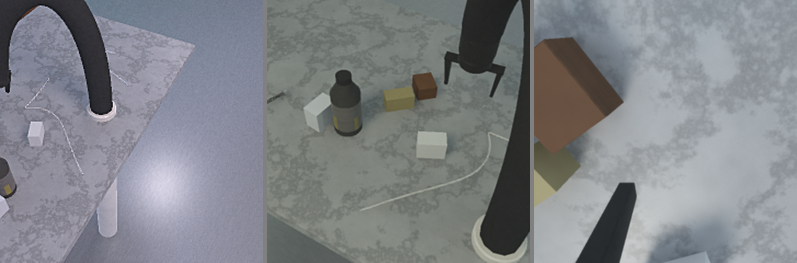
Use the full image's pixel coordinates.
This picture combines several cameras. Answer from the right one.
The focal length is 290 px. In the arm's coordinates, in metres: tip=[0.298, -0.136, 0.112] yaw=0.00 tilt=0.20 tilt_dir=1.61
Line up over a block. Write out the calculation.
Block: at (563, 93)
Spot straight below the gripper: (724, 134)
Gap right in the picture ≈ -0.090 m
Gap up in the picture ≈ 0.037 m
Picture right, in the arm's axes = (cos(yaw), sin(yaw)) = (cos(0.00), sin(0.00)) = (1.000, 0.000)
Picture up, in the arm's axes = (-sin(yaw), cos(yaw)) = (0.000, 1.000)
Move = gap right × picture right + gap up × picture up = -0.090 × (1.000, 0.000) + 0.037 × (0.000, 1.000) = (-0.090, 0.037) m
New position = tip + move = (0.298, -0.136) + (-0.090, 0.037) = (0.208, -0.099) m
Distance to move = √((-0.090)² + 0.037²) = 0.097 m
Lined up already (within 0.02 m)? 0.097 ≥ 0.02, so no
